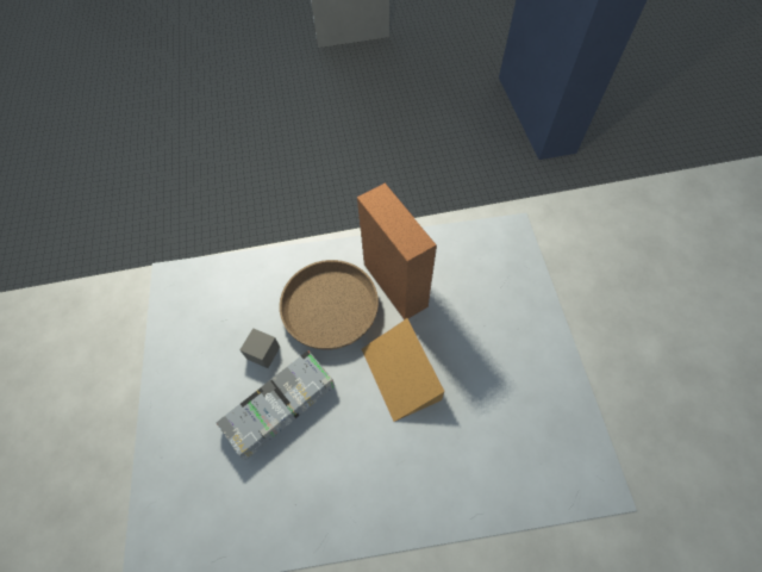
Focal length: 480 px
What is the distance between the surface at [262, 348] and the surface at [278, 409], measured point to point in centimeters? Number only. 8.4
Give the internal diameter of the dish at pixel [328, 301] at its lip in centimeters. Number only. 13.3
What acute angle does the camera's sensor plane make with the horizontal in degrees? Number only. 29
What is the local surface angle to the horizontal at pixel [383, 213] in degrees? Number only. 0
